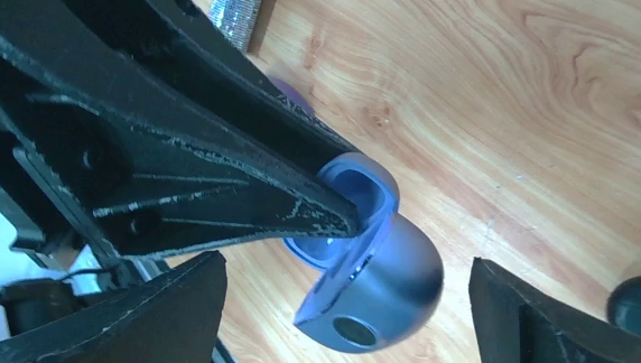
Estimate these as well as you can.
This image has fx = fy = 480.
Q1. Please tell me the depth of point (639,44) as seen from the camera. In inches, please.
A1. 9.3in.

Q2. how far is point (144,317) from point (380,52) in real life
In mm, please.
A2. 290mm.

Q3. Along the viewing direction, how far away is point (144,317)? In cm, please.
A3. 9.9cm.

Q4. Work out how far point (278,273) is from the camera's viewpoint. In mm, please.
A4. 419mm.

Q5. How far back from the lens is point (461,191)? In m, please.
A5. 0.304m.

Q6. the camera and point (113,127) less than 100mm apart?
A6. No.

